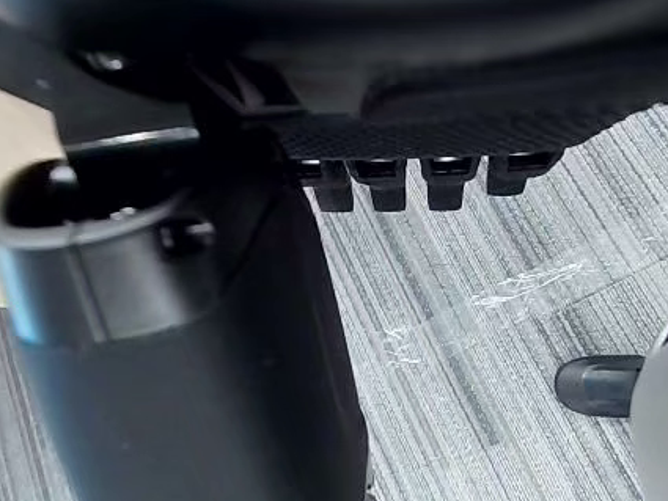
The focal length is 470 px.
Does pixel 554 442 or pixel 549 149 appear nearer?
pixel 549 149

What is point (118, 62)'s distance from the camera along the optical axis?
4.9 centimetres

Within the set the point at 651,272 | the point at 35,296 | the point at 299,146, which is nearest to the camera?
the point at 35,296

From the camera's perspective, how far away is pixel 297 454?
0.185 ft

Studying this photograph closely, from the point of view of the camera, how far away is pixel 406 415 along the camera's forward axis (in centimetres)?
60.6

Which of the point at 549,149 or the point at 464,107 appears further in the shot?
the point at 549,149

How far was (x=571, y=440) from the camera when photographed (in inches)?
20.52

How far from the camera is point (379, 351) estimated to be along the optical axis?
63.4 cm

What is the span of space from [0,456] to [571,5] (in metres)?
1.09

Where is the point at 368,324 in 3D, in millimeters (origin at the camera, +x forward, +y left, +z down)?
(646, -48, 103)

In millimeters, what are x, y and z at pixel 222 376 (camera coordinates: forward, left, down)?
(49, 11, 13)

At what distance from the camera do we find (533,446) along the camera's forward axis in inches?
21.13

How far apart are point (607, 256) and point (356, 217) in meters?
0.34

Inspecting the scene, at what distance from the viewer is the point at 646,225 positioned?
0.52 metres

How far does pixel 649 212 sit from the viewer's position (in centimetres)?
52.0

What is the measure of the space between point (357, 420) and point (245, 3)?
2.57 inches

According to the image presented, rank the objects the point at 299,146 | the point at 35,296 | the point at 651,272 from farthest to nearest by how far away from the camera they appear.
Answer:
1. the point at 651,272
2. the point at 299,146
3. the point at 35,296

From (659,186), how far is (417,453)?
0.45 metres

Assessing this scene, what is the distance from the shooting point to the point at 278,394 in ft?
0.18

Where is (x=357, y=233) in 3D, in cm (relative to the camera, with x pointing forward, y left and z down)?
(67.4, -3.4, -2.4)

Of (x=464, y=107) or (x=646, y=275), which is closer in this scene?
(x=464, y=107)

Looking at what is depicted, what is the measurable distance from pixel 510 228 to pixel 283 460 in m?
0.58

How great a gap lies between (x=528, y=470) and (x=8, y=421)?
86.4 cm
